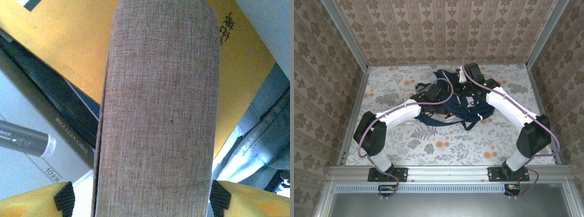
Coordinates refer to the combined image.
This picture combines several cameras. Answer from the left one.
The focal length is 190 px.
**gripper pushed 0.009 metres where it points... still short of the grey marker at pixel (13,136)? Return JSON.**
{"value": true}

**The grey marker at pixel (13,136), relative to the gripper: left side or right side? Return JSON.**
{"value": "left"}

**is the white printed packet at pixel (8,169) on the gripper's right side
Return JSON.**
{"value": false}

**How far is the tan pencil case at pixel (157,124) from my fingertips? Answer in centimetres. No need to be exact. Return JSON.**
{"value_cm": 3}

